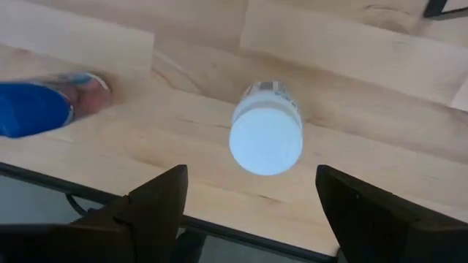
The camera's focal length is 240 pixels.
What's the straight-line gap from fingertip to the white-capped aspirin bottle at x=266, y=136, in metres?
approximately 0.036 metres

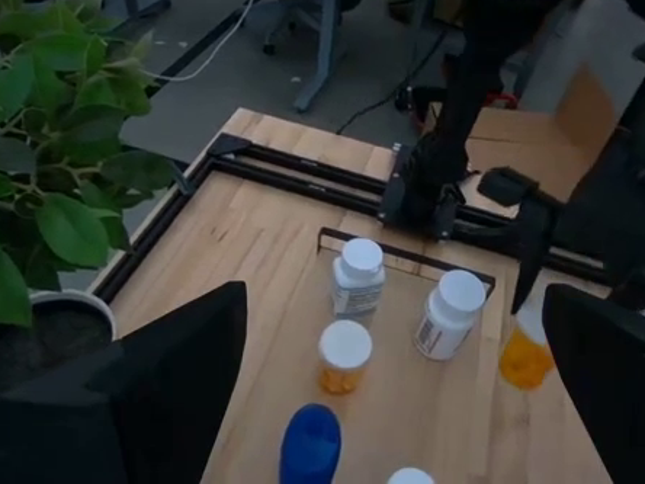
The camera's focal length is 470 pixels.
What's the straight-line gap from fingertip to the orange bottle at x=342, y=356, in metres?
approximately 0.300 metres

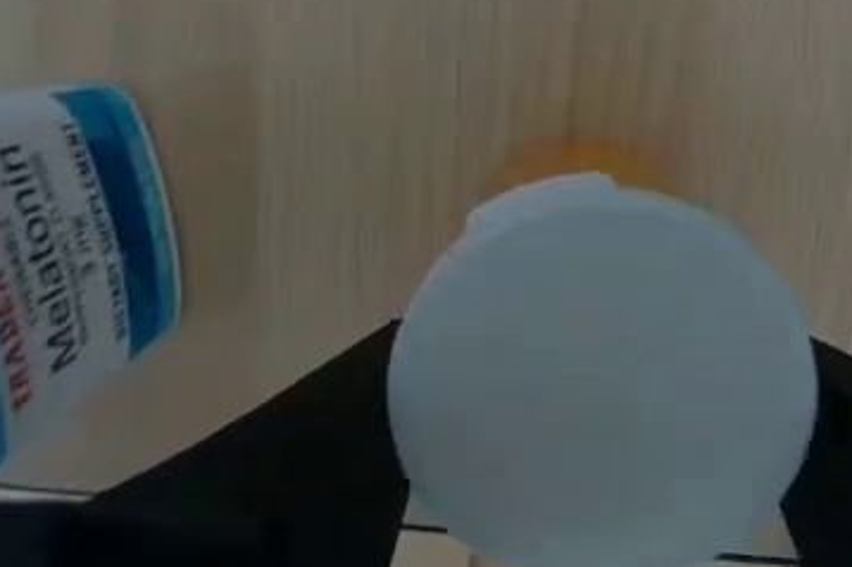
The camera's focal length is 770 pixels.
What's the straight-line gap from fingertip to the white-capped orange bottle at x=598, y=377, in metres?
approximately 0.031 metres

